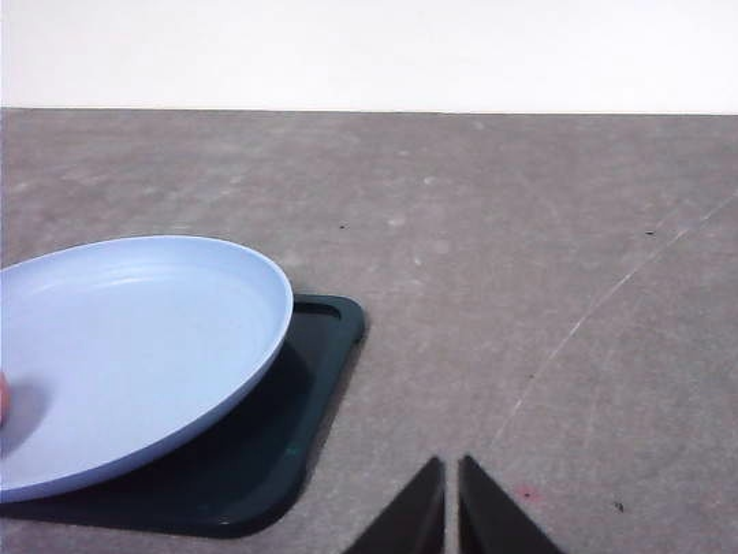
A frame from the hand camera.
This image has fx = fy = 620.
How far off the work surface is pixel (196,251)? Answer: 1.2 inches
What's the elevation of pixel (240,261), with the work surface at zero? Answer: 1.2 inches
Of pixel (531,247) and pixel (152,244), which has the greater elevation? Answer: Pixel (152,244)
